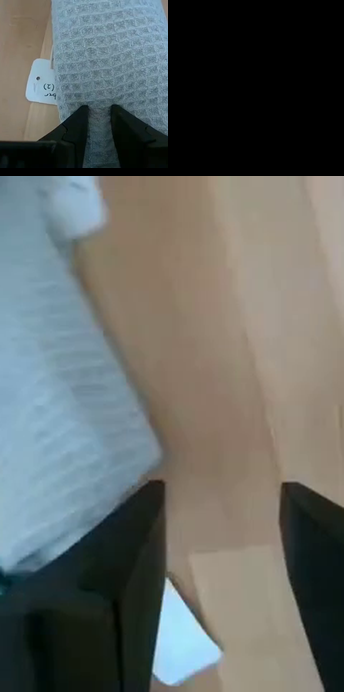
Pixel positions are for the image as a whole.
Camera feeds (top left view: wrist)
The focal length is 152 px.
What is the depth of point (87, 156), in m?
0.097
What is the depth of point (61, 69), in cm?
10.3
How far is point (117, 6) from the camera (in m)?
0.106
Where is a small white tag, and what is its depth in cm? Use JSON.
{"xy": [43, 87], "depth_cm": 10.8}
